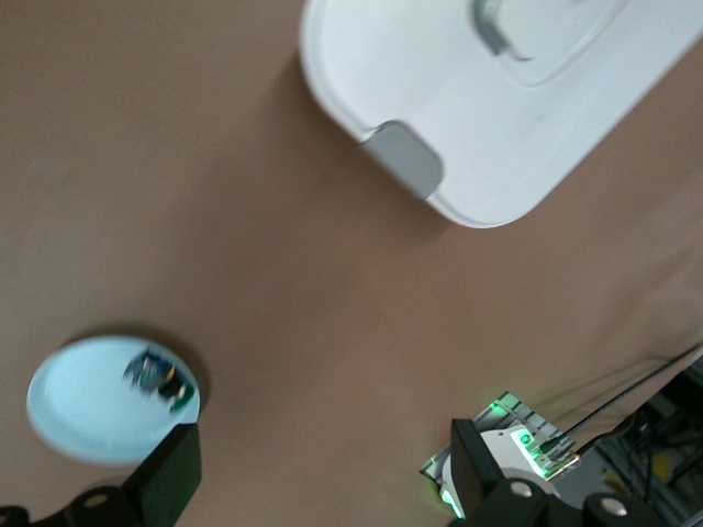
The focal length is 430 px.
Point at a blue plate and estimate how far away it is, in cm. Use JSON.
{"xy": [86, 411], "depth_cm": 51.8}
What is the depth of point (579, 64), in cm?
31.5
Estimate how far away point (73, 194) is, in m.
0.42
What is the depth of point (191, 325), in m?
0.50
